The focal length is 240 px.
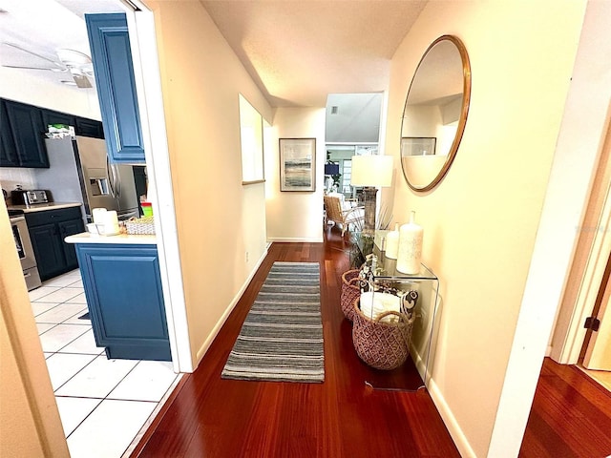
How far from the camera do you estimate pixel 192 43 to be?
5.13ft

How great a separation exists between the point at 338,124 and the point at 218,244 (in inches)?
252

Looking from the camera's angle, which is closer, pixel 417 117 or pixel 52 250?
pixel 417 117

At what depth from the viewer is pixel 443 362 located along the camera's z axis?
1330 millimetres

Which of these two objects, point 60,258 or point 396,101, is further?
point 60,258

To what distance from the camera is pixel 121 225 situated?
1812mm

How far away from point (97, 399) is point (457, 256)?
221 cm

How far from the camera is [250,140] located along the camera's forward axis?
10.2ft

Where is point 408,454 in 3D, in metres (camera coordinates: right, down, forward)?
(0.49, 1.07, 1.15)

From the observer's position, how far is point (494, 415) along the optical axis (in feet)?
3.11

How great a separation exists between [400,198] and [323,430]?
1716 mm

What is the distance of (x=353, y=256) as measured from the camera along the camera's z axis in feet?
8.06

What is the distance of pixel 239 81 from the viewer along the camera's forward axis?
8.02 feet

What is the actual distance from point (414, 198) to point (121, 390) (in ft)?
7.61

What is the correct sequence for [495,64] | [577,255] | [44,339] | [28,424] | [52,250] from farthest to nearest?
[52,250] → [44,339] → [577,255] → [495,64] → [28,424]

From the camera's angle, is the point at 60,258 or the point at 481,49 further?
the point at 60,258

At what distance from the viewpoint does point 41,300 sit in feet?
8.41

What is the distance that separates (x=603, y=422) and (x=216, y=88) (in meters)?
3.23

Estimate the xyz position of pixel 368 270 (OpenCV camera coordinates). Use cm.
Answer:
(49, 32, 185)

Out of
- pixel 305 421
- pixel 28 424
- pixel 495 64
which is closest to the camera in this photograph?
pixel 28 424

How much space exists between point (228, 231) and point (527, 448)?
7.74 ft

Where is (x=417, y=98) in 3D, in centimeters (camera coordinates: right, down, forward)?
(79, -92, 170)

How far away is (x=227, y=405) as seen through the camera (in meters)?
1.39
